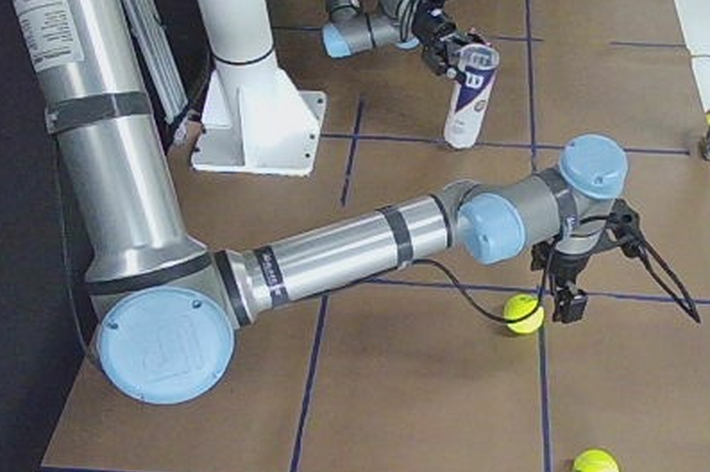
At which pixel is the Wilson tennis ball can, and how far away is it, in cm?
(478, 61), 129.1 cm
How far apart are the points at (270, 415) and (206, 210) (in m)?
0.492
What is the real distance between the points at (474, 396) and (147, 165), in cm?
68.0
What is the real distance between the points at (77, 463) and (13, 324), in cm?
25.8
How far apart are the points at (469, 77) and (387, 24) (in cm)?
28.7
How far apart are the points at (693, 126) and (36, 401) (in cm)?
146.4
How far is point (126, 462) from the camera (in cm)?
104.6
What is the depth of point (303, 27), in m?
1.712
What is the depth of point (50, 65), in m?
0.559
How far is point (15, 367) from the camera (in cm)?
110.2
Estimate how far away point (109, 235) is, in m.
0.597
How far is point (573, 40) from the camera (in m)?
1.695
